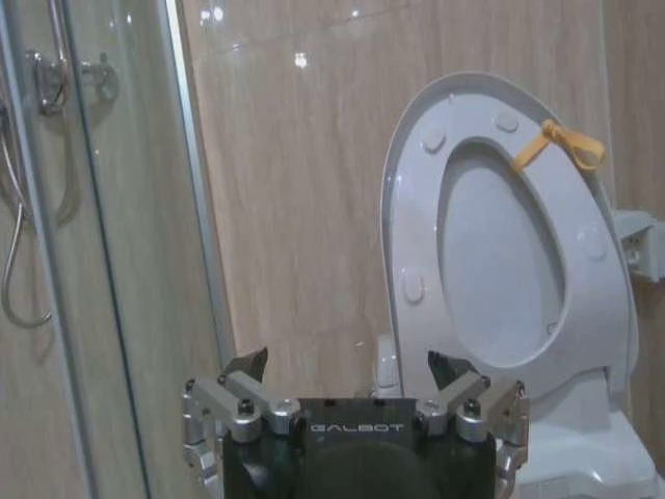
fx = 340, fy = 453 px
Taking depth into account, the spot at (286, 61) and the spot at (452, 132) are 460 mm apart.
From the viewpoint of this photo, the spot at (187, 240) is 786 mm away.
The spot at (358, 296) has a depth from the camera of 874 mm.
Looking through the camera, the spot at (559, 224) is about 537 mm away.
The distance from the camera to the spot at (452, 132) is 582 mm.
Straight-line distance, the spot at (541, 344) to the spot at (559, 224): 163 mm.
